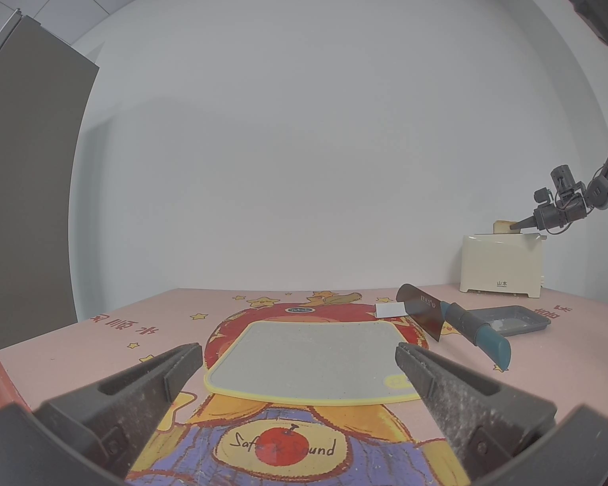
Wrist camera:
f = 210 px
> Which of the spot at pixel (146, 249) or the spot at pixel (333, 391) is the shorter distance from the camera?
The spot at pixel (333, 391)
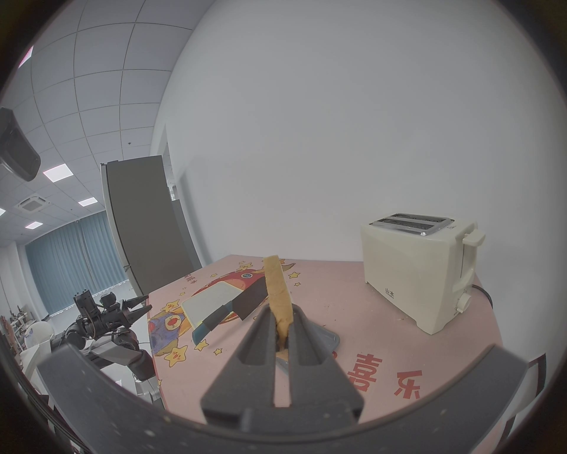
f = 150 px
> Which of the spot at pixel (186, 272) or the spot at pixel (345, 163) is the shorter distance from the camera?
The spot at pixel (345, 163)
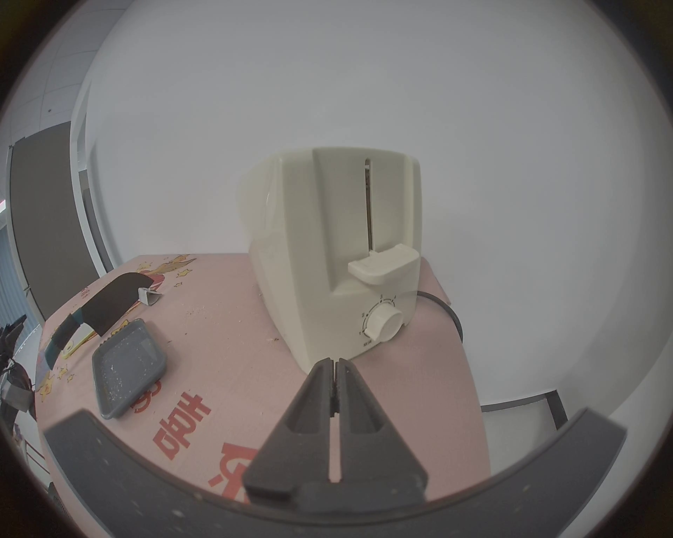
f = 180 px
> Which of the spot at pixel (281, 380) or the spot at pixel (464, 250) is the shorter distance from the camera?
The spot at pixel (281, 380)
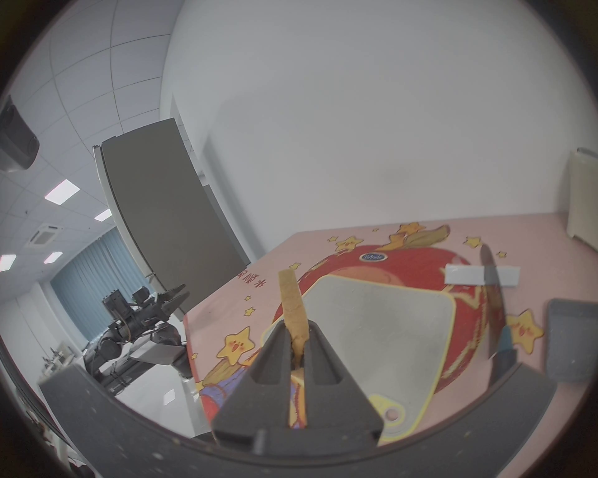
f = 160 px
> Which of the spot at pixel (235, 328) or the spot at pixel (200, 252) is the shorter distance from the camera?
The spot at pixel (235, 328)
